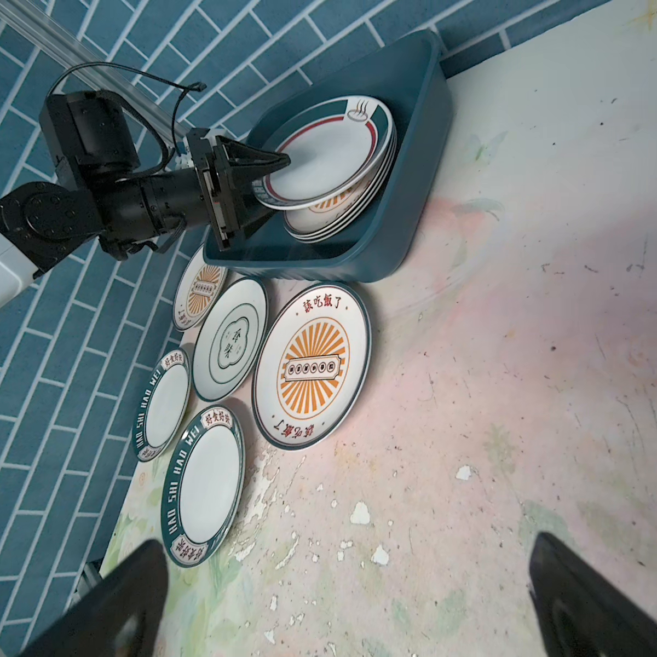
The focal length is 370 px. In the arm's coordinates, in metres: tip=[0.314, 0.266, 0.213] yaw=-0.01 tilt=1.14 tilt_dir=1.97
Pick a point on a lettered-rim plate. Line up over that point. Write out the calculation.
Lettered-rim plate: pixel (206, 483)
Going straight down, the gripper lands at: (549, 561)
Offset right in the picture ≈ -0.395 m
Offset up in the picture ≈ 0.089 m
Picture right, in the arm's axes = (cos(yaw), sin(yaw)) = (cos(-0.01), sin(-0.01)) = (1.000, -0.010)
Picture up, in the arm's axes = (-sin(yaw), cos(yaw)) = (0.010, 1.000)
Move = offset right × picture right + offset up × picture up = -0.395 × (1.000, -0.010) + 0.089 × (0.010, 1.000) = (-0.394, 0.093) m
Target = tip + move = (0.314, 0.266) + (-0.394, 0.093) = (-0.080, 0.359) m
Distance to move = √((-0.394)² + 0.093²) = 0.405 m
Already lined up (within 0.02 m)? 0.405 ≥ 0.02, so no
